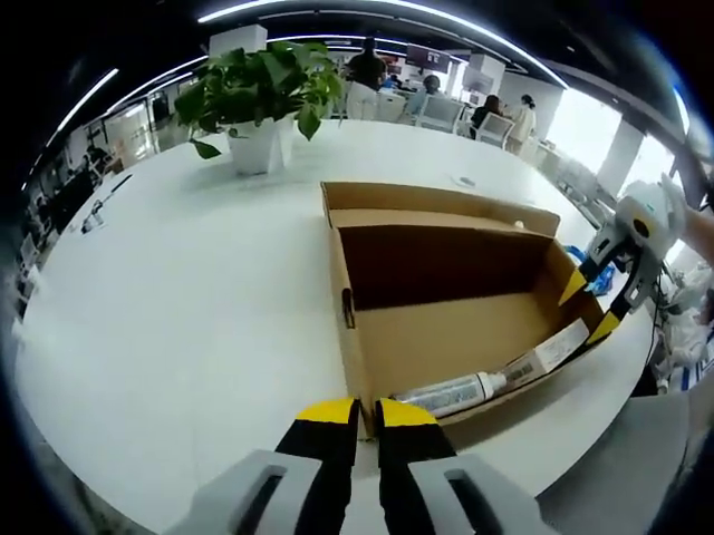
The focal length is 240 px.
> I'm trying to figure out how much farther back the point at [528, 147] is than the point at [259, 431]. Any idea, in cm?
248.1
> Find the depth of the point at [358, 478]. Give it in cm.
14.6
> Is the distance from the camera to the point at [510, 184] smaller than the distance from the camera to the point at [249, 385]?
No.
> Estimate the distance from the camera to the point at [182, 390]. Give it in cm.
16.2
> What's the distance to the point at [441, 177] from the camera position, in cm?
49.0
